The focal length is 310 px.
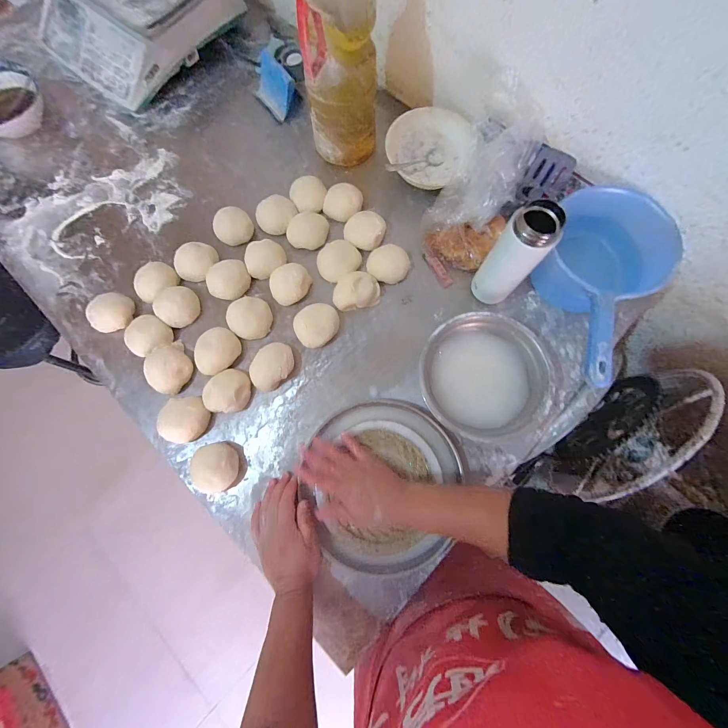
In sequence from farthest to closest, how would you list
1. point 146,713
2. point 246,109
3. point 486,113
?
point 146,713 → point 246,109 → point 486,113

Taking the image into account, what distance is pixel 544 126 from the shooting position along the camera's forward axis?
498mm

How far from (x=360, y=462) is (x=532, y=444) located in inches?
10.98

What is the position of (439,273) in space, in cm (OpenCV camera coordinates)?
(13.7, -16.4, 55.7)

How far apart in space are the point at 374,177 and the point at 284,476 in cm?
58.6

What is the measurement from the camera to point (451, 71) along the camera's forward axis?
539 millimetres

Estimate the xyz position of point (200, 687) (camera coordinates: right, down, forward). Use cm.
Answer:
(-61.3, 121.0, 115.4)

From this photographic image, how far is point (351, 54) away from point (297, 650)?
0.785m

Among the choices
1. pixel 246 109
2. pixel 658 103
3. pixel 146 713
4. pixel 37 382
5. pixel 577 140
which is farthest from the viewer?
pixel 37 382

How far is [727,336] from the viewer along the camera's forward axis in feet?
1.768

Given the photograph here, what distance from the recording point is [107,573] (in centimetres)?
133.3

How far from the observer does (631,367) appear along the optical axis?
737 millimetres

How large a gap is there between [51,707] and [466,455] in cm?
162.1

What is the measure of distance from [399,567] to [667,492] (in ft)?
1.627

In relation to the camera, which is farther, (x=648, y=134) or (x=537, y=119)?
(x=537, y=119)

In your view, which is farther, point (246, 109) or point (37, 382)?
point (37, 382)

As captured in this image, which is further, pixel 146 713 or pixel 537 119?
pixel 146 713

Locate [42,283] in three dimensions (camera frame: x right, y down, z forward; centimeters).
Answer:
(-58.6, -14.6, 56.3)

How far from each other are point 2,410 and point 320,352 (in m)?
1.897

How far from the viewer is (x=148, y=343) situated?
0.521 m

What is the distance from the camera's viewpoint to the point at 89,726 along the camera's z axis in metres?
1.090

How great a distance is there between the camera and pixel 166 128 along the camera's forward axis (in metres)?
0.658

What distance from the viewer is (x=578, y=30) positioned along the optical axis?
39.6 centimetres
